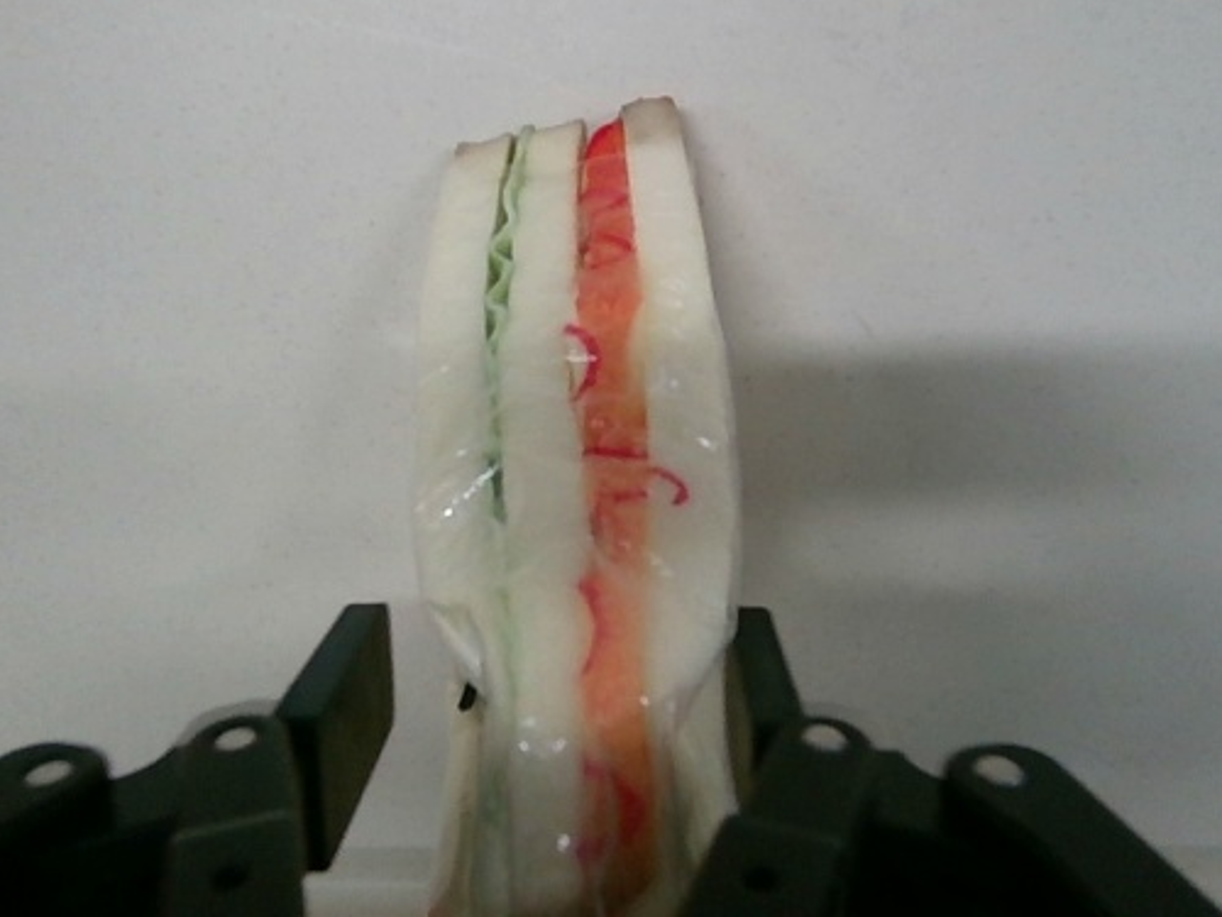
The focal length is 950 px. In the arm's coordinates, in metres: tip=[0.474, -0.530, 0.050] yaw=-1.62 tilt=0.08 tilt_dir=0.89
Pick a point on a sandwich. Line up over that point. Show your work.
Sandwich: pixel (573, 478)
Where the gripper would land: (562, 646)
Offset right in the image ≈ 0.004 m
Offset up in the image ≈ 0.034 m
Image right, in the arm's axes = (cos(yaw), sin(yaw)) = (cos(-1.62), sin(-1.62)) = (-0.049, -0.999)
Image up, in the arm's axes = (-sin(yaw), cos(yaw)) = (0.999, -0.049)
Move = offset right · image right + offset up · image up = 0.004 · (-0.049, -0.999) + 0.034 · (0.999, -0.049) = (0.034, -0.006) m
Target = tip + move = (0.474, -0.530) + (0.034, -0.006) = (0.508, -0.536) m
Length of the move = √(0.034² + (-0.006)²) = 0.035 m
Lined up to begin with (within 0.02 m)? 0.035 ≥ 0.02, so no
